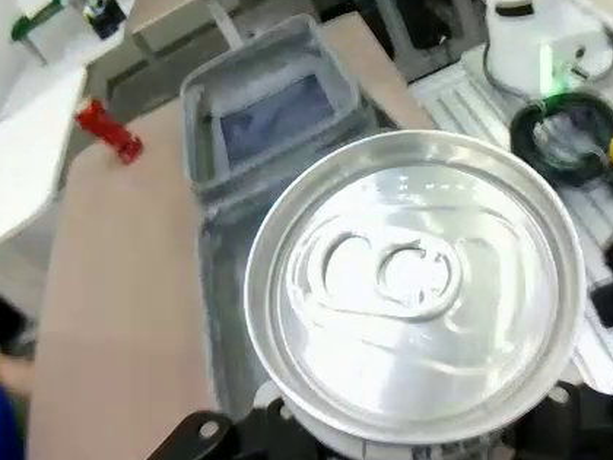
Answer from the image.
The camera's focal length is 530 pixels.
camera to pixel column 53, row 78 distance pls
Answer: 140.2 cm
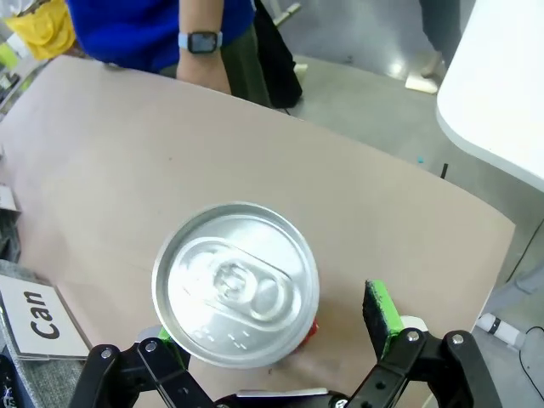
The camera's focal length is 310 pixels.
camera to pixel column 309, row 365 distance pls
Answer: 17.8 cm
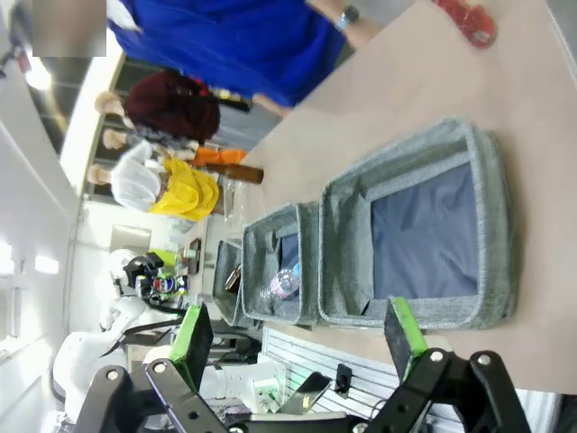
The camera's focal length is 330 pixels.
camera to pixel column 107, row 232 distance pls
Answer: 546.8 cm
